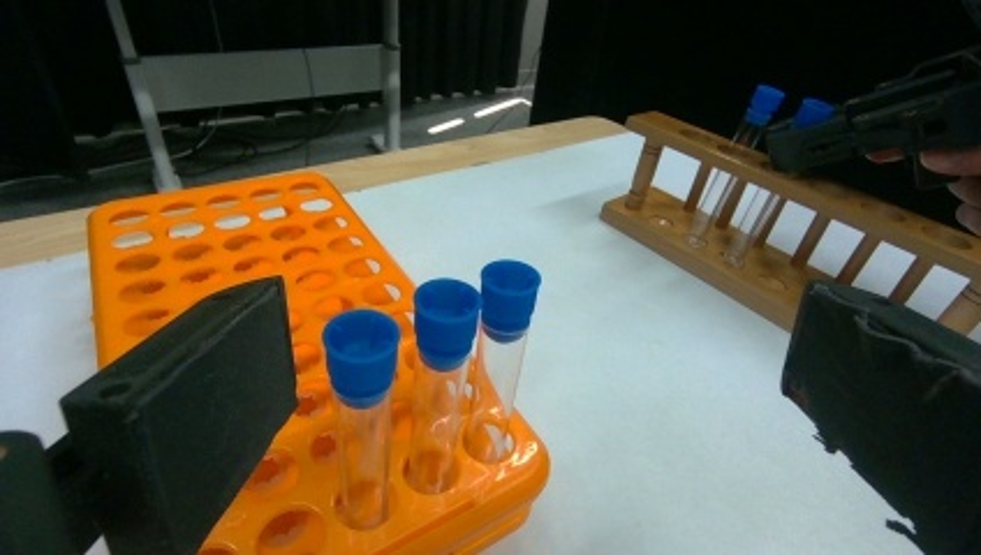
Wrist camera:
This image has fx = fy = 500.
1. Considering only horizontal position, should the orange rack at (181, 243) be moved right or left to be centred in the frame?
right
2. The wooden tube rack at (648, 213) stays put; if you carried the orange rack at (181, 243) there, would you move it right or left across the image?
right
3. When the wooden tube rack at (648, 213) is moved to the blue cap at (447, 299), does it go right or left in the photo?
left
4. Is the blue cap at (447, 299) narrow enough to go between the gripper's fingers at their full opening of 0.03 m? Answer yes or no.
yes
